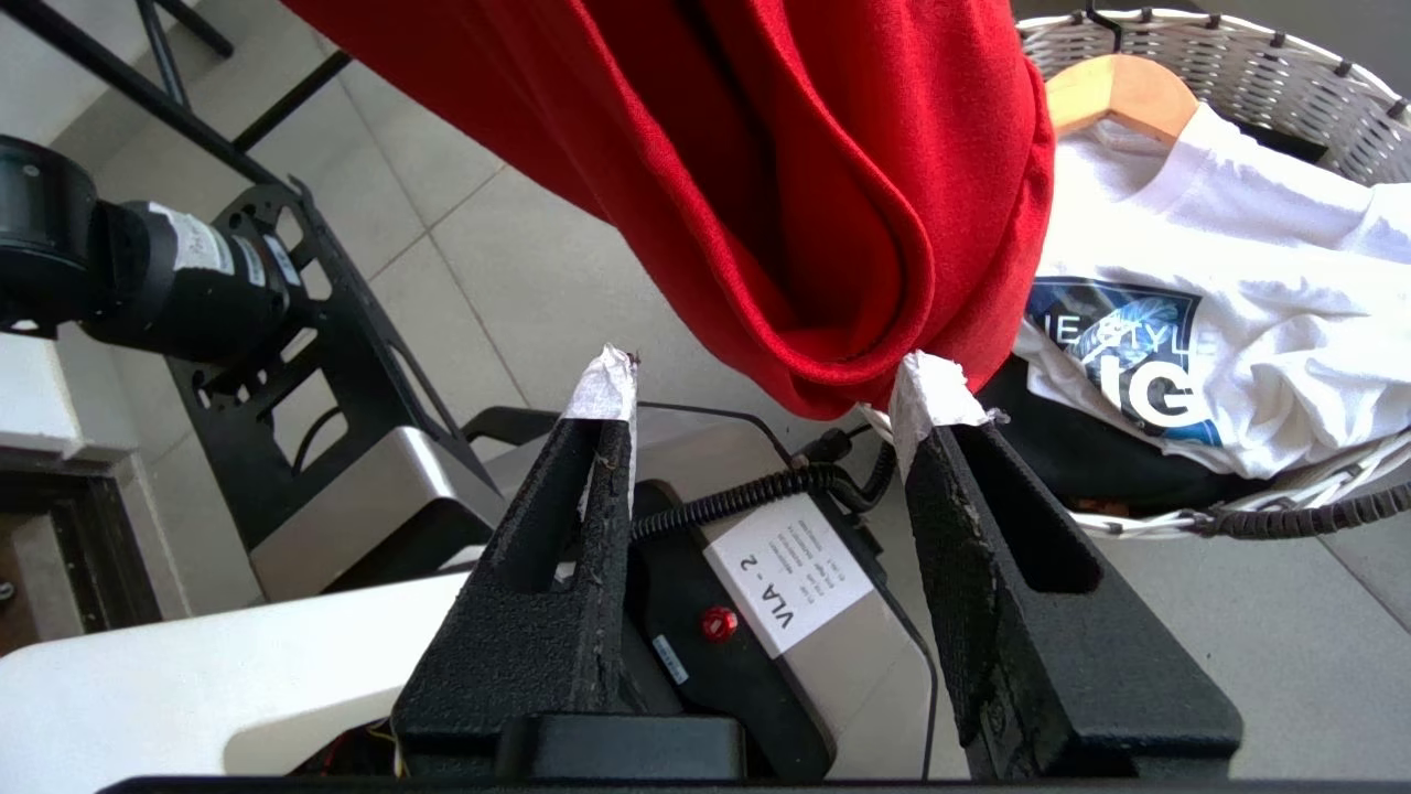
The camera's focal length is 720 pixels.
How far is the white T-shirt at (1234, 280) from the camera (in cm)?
43.8
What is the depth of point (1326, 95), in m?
0.445
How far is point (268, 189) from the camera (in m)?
0.498
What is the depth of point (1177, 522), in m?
0.402
